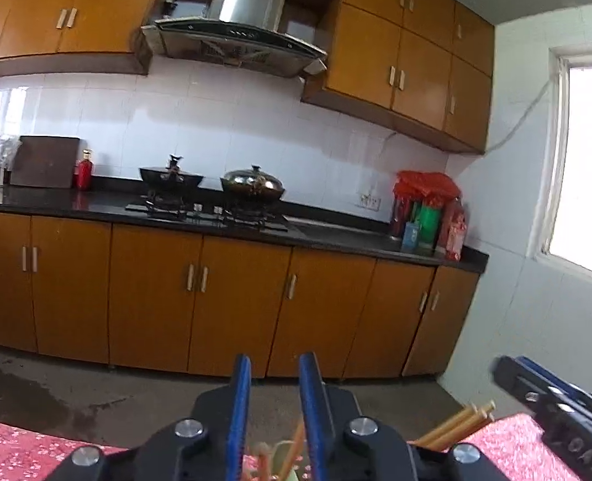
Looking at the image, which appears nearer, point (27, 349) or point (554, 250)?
point (27, 349)

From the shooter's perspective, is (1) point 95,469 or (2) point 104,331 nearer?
(1) point 95,469

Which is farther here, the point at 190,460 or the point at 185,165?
the point at 185,165

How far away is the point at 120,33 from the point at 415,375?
8.290 ft

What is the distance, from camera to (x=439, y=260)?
5.529 feet

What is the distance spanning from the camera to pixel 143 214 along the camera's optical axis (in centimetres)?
127.9

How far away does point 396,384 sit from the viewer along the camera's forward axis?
1.826 metres

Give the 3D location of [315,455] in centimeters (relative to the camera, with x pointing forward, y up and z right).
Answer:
(6.8, -5.0, 0.5)

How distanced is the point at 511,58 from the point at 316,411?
7.937ft

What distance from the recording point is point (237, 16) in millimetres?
1381

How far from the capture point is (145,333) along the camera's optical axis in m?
1.329

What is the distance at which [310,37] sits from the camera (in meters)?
1.799

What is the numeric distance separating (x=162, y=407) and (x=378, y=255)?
46.76 inches

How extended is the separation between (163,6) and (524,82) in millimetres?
2086

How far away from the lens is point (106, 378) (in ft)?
4.213

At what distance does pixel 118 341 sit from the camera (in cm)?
129.9

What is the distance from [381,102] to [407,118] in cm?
18.6

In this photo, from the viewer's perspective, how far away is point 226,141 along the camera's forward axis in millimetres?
1814

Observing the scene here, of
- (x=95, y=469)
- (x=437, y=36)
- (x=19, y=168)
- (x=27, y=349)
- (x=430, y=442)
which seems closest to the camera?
(x=95, y=469)

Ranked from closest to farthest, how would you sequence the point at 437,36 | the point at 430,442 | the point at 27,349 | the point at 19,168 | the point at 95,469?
the point at 95,469 < the point at 430,442 < the point at 27,349 < the point at 19,168 < the point at 437,36

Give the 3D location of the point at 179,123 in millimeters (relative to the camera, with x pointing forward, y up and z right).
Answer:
(1718, 656, -627)

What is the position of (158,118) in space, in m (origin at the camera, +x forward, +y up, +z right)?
(1.679, 0.691, -0.736)

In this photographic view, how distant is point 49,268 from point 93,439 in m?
0.724
